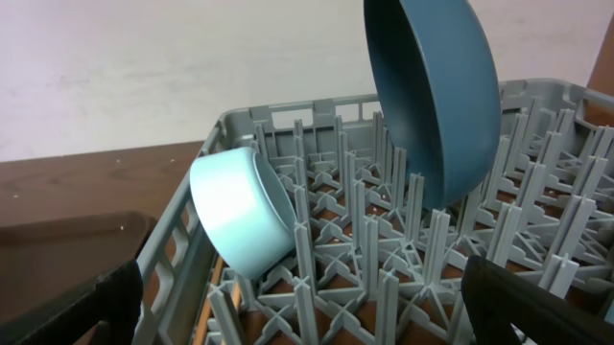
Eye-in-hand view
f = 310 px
distant one of point [478, 149], point [184, 322] ... point [184, 322]
further back: the blue plate or point [568, 30] ... point [568, 30]
can see the light-blue cup ... Yes.
